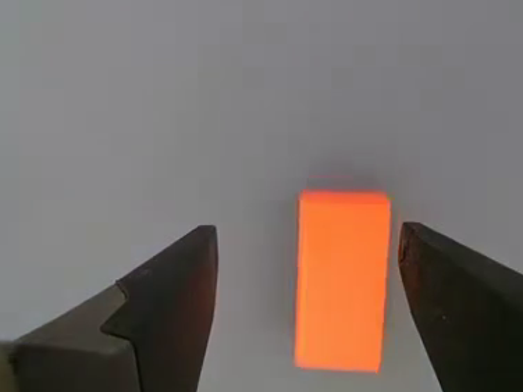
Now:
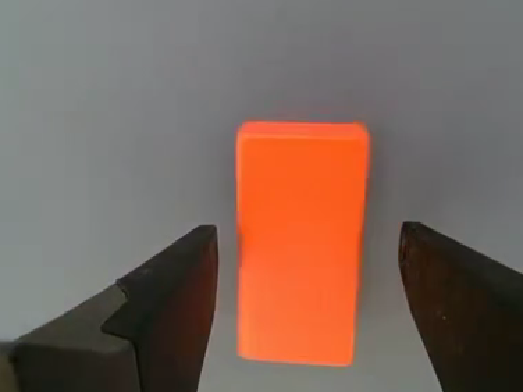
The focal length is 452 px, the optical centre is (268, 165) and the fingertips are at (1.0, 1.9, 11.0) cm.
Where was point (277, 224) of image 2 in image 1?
[329, 263]
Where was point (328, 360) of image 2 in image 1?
[361, 366]
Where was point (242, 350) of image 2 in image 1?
[297, 361]
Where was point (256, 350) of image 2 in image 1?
[306, 360]
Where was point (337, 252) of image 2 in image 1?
[372, 283]
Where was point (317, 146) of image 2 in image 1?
[358, 209]
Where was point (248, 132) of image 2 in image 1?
[305, 197]
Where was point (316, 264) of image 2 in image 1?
[357, 292]
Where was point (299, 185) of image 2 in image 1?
[345, 235]
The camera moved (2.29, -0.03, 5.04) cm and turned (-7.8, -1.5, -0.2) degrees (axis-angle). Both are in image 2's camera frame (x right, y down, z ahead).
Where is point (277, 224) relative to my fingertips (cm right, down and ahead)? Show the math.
Same point in image 1: (329, 263)
Lens distortion: small
Corrected for the turn = (329, 263) rotated by (7.8, 1.5, 0.2) degrees = (340, 201)
Shift in x = 340 - 277 = 63 px
Pixels from centre = 340 - 268 = 72 px
Depth = (focal length * move right - pixels from centre * move ahead) / shift = (452 * 2.29 - 72 * 5.04) / 63 = (1035.08 - 362.88) / 63 = 672.2 / 63 = 10.7 cm
Right of the camera = (x - centre x) * depth / focal length = (277 - 268) * 10.7 / 452 = 0.2 cm
Down from the camera = (y - centre y) * depth / focal length = (224 - 165) * 10.7 / 452 = 1.4 cm
From the fingertips = (right, down, depth) - fingertips = (0.2, 1.4, 10.7) - (1.0, 1.9, 11.0) = (-0.8, -0.5, -0.3) cm
Is that point where the fingertips would close? yes
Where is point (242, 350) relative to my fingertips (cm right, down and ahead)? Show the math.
Same point in image 1: (297, 361)
Lens distortion: small
Corrected for the turn = (297, 361) rotated by (7.8, 1.5, 0.2) degrees = (307, 292)
Shift in x = 307 - 242 = 65 px
Pixels from centre = 307 - 268 = 39 px
Depth = (focal length * move right - pixels from centre * move ahead) / shift = (452 * 2.29 - 39 * 5.04) / 65 = (1035.08 - 196.56) / 65 = 838.52 / 65 = 12.9 cm
Right of the camera = (x - centre x) * depth / focal length = (242 - 268) * 12.9 / 452 = -0.7 cm
Down from the camera = (y - centre y) * depth / focal length = (350 - 165) * 12.9 / 452 = 5.3 cm
From the fingertips = (right, down, depth) - fingertips = (-0.7, 5.3, 12.9) - (1.0, 1.9, 11.0) = (-1.7, 3.4, 1.9) cm
Is that point where the fingertips would close? no
